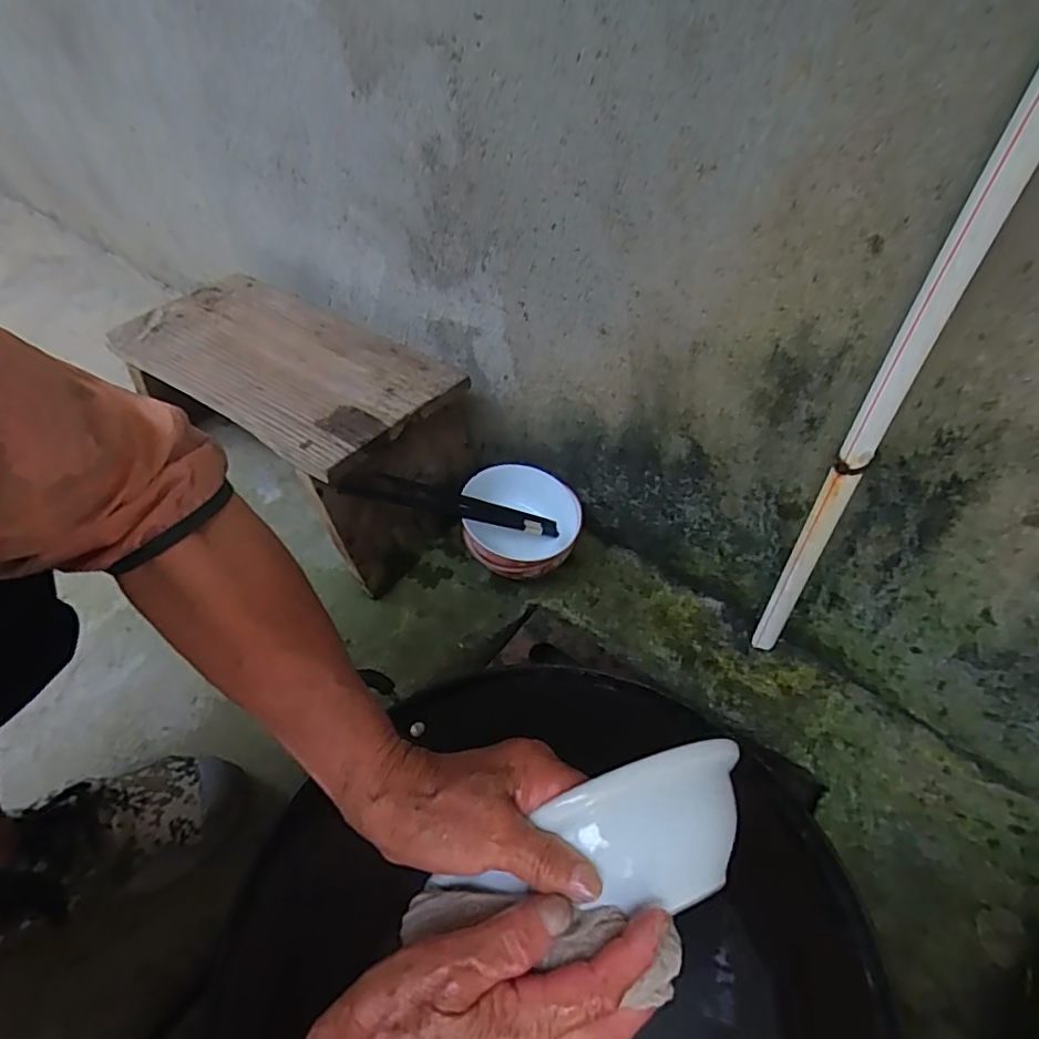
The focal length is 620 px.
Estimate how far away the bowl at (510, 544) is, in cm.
68.1
